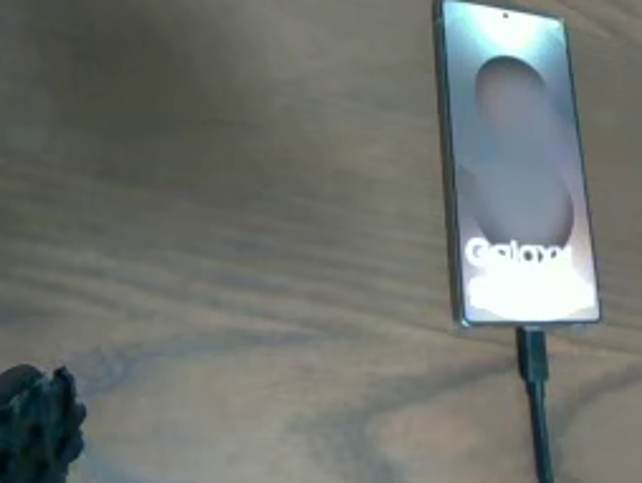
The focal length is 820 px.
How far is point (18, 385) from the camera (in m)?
0.087
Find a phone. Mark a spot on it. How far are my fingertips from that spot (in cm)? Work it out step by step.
Where the fingertips would meet: at (423, 417), depth ≈ 9.5 cm
Phone: at (506, 89), depth ≈ 41.2 cm
Forward = object depth - fingertip depth = 41.2 - 9.5 = 31.7 cm
Right of the fingertips ≈ 3.9 cm
Down from the fingertips ≈ -5.2 cm
Straight-line distance = sqrt(forward^2 + right^2 + down^2) = sqrt(31.7^2 + 3.9^2 + (-5.2)^2) = 32.4 cm
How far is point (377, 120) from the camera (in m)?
0.376
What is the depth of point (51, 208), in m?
0.296
